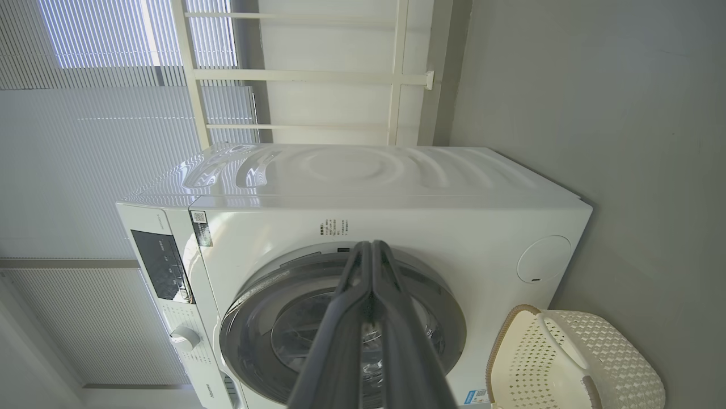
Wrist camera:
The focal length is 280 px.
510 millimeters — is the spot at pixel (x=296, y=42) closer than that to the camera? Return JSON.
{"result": false}
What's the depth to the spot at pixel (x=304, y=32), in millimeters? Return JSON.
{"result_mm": 984}
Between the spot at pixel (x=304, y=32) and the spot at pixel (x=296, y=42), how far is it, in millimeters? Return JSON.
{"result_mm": 46}
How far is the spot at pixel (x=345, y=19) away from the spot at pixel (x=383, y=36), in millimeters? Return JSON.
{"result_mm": 144}
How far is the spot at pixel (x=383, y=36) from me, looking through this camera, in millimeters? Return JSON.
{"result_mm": 1007}
